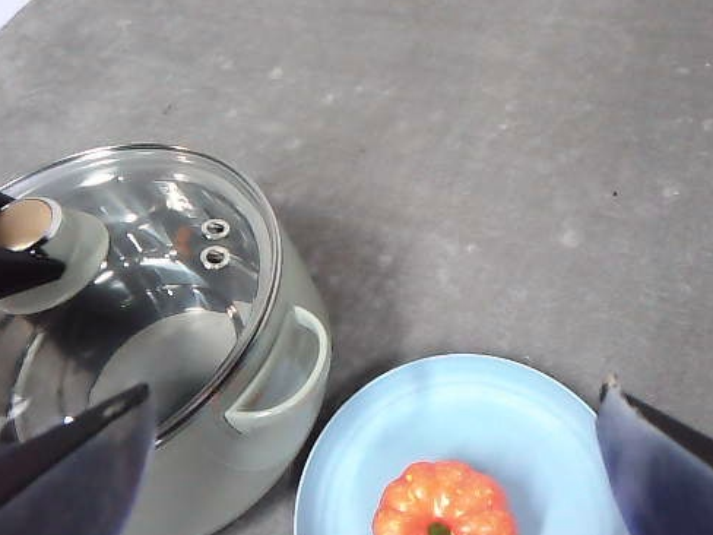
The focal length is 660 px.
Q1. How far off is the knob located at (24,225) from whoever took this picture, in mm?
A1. roughly 344 millimetres

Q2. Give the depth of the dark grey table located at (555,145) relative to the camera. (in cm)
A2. roughly 56.3 centimetres

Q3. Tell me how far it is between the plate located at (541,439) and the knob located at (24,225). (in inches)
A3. roughly 12.7 inches

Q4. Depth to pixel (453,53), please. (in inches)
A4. roughly 26.1 inches

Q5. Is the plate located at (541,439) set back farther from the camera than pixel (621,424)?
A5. yep

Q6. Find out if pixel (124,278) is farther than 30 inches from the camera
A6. nope

